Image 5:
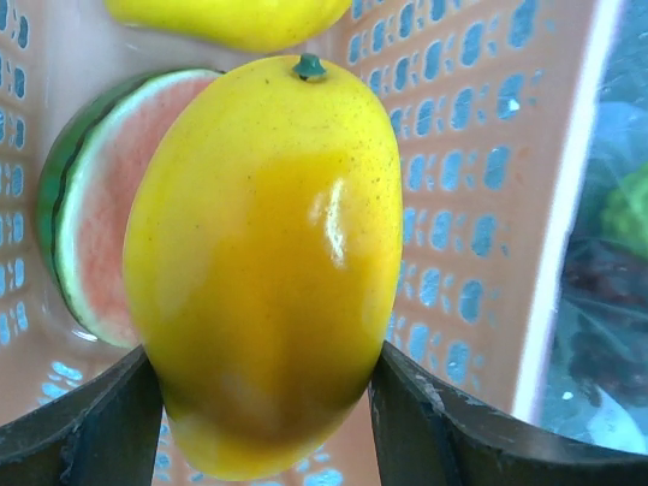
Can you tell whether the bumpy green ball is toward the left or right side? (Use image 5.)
right

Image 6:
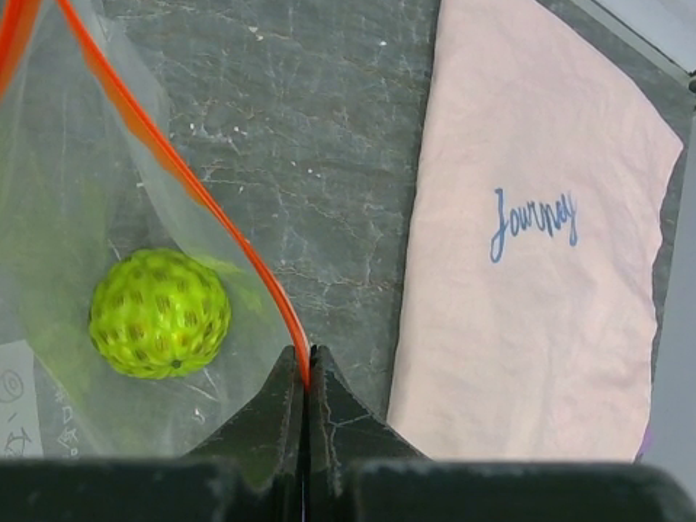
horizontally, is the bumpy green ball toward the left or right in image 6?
left

